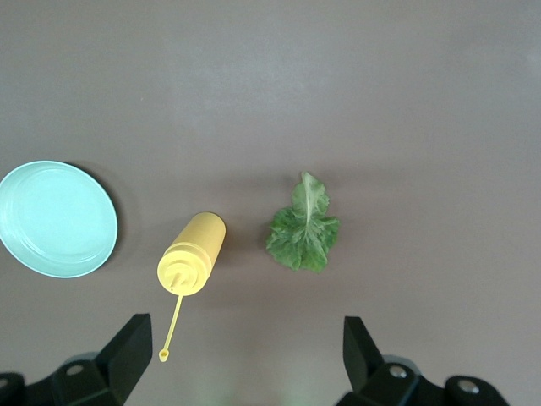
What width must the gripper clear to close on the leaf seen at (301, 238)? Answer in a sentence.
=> I'd estimate 0.109 m.
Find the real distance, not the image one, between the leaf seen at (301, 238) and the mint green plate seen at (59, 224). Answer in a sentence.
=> I'd say 0.408 m.
